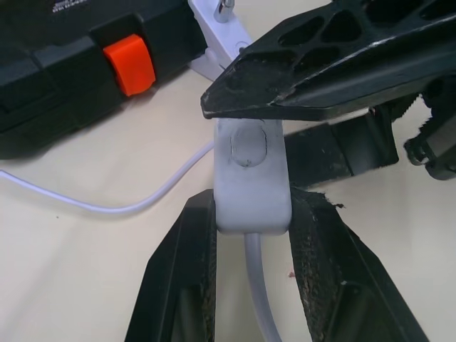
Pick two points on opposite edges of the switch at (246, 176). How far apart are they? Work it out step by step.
Physical size ≈ 2.3 cm
Edge pixels: (214, 176), (287, 176)
Size in the image = 287 - 214 = 73 px
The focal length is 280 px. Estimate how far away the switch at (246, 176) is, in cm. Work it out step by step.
Distance = focal length × physical size / size in the image = 280 × 2.3 / 73 = 8.8 cm
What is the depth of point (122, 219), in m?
0.183
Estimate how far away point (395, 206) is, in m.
0.174
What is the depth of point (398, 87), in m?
0.062
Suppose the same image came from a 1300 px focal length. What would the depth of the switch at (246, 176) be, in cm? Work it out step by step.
Distance = focal length × physical size / size in the image = 1300 × 2.3 / 73 = 41.0 cm
